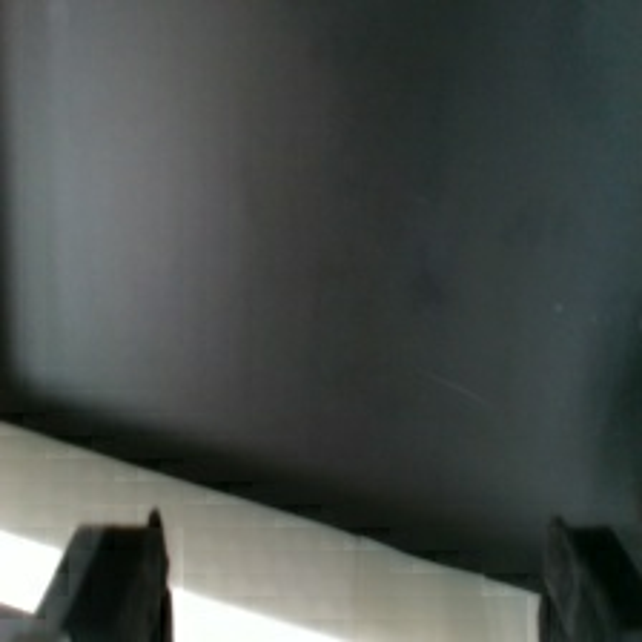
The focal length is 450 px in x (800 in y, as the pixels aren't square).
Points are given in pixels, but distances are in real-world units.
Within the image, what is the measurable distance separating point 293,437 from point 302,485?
0.52 inches

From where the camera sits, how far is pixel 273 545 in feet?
0.57

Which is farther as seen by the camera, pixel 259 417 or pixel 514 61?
pixel 259 417

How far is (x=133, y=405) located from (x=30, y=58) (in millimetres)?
75

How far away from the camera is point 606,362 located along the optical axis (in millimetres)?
156

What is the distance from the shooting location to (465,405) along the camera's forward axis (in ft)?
0.54

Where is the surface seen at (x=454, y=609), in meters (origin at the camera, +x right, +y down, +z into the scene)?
(0.049, 0.062, 0.172)

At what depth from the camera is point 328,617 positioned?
146 millimetres

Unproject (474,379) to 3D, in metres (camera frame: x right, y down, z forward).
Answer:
(0.053, 0.013, 0.161)

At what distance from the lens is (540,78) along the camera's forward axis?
0.13m

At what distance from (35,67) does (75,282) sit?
42 millimetres

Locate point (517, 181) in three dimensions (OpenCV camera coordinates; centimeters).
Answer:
(6.0, -2.4, 14.2)

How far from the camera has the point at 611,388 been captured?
0.16 meters

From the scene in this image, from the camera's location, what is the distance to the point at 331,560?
0.17 metres

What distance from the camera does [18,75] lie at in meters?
0.14

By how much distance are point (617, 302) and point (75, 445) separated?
0.648 ft

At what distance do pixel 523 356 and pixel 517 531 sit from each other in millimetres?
44

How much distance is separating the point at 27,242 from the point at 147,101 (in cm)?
5.6

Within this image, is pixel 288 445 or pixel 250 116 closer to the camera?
pixel 250 116

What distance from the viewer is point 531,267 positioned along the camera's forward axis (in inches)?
5.87
